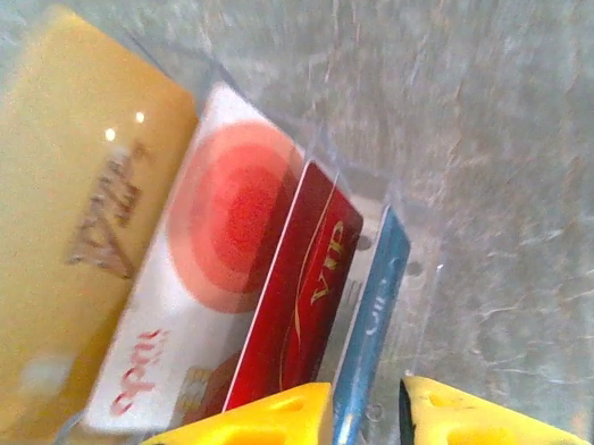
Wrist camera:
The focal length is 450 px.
If a gripper meant to grasp the rightmost of the gold card seen at (x=80, y=213) or the blue card seen at (x=375, y=293) in the image slipped onto the other one, which did it end up grasping?
the gold card

With x counting up from the image's left edge, would assigning the red-and-white card seen at (x=216, y=248)'s x to the blue card seen at (x=375, y=293) by mistake give an x that is too small or too large?
too small

A robot ignoring depth compares the image sizes of the gold card seen at (x=80, y=213) and the blue card seen at (x=375, y=293). Would it underestimate or overestimate the true size of the blue card seen at (x=375, y=293) relative to the gold card seen at (x=80, y=213)?
underestimate

If you rotated the image a half turn, which side of the gold card seen at (x=80, y=213) would the red-and-white card seen at (x=216, y=248) be on, right or left?
left

If the photo were flipped upside down, which of the gold card seen at (x=80, y=213) or the red VIP card seen at (x=301, y=293) would end up nearer the top edge?
the red VIP card

Suppose the picture is drawn on a screen starting at its top row. Which shows up first, the blue card seen at (x=375, y=293) or the gold card seen at (x=80, y=213)?
the gold card

